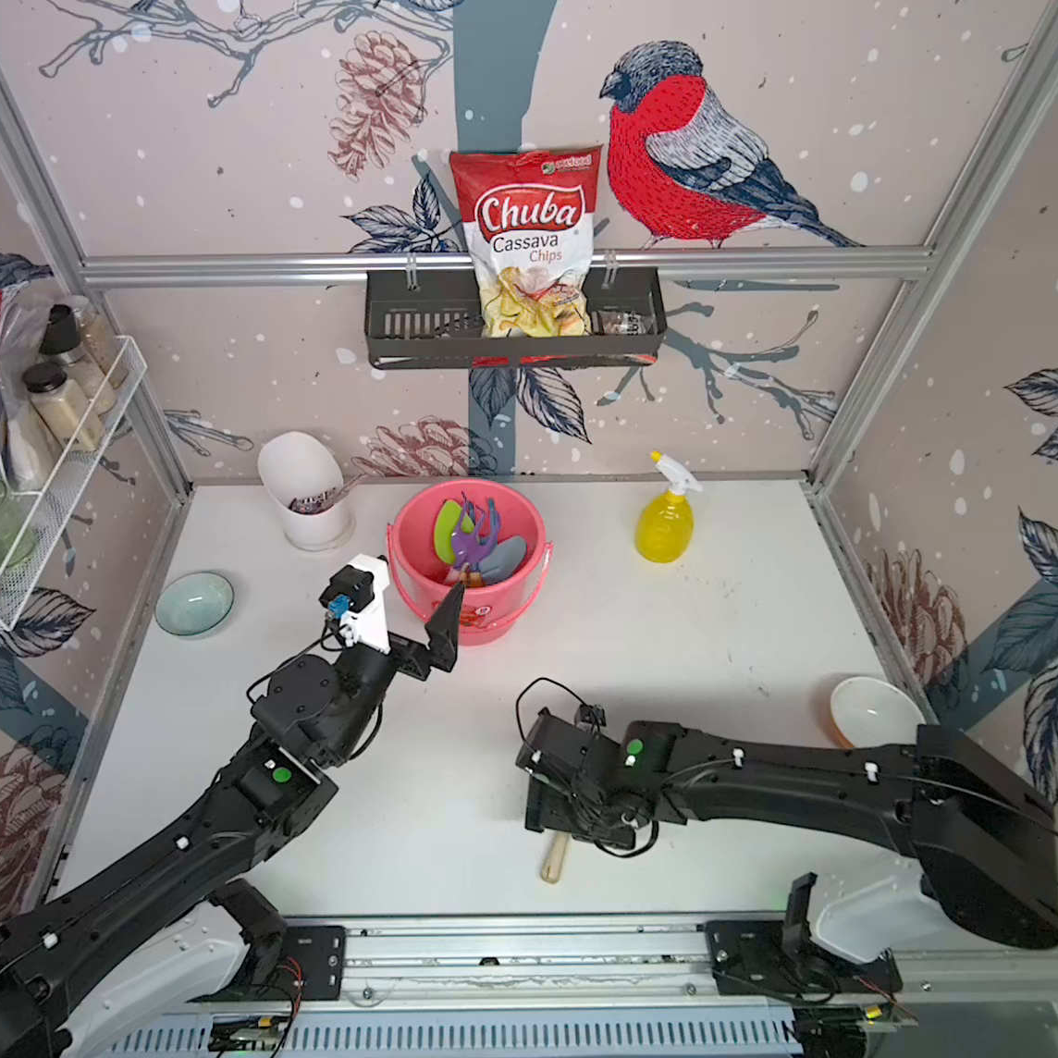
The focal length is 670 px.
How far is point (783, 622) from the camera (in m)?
1.034
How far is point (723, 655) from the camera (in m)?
1.005
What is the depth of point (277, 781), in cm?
57.5
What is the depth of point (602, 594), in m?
1.075
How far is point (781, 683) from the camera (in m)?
0.964
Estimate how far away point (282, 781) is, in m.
0.576
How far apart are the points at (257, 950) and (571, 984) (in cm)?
34.1
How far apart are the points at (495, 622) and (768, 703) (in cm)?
41.3
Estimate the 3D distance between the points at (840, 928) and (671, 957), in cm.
22.7
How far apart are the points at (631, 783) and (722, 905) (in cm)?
32.8
